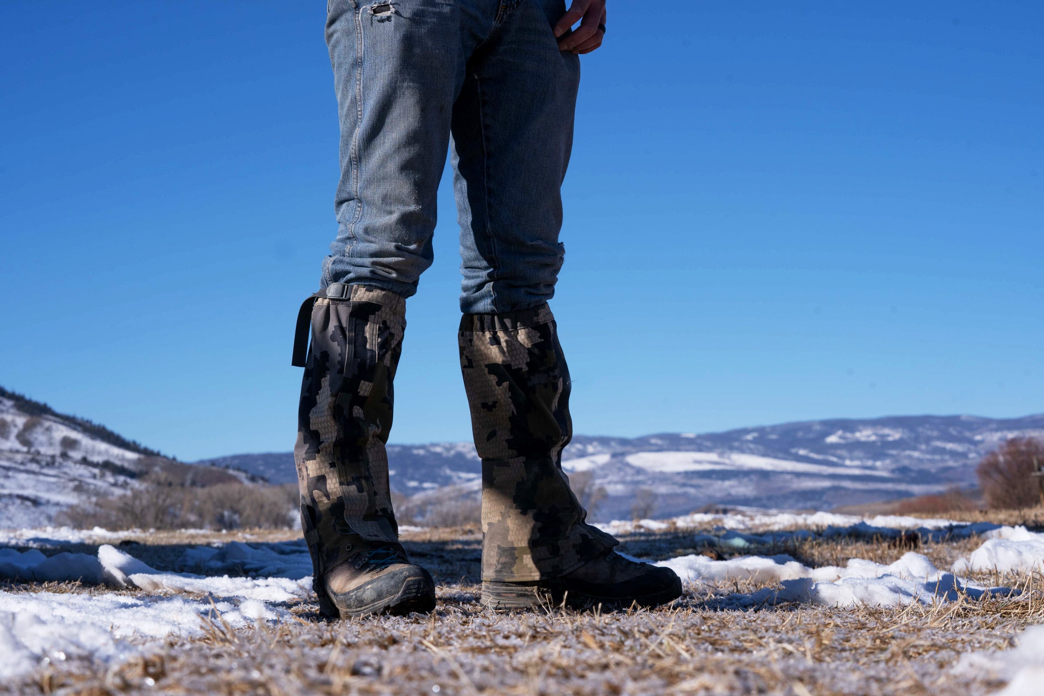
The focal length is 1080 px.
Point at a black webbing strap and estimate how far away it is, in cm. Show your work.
Location: (308, 319)
Edges: (290, 363), (335, 283)
Size in pixels = √((335 - 290)² + (363 - 283)²) = 92 px
Physical size ≈ 13.7 cm
Depth = focal length · physical size / size in pixels = 1080 · 13.7 / 92 = 160.8 cm
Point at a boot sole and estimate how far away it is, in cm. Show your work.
Location: (571, 599)
Edges: (481, 597), (677, 597)
Size in pixels = 677 - 481 = 196 px
Physical size ≈ 29.3 cm
Depth = focal length · physical size / size in pixels = 1080 · 29.3 / 196 = 161.4 cm
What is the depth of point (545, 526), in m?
1.623
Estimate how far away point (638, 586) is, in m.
1.594
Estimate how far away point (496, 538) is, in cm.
163.6
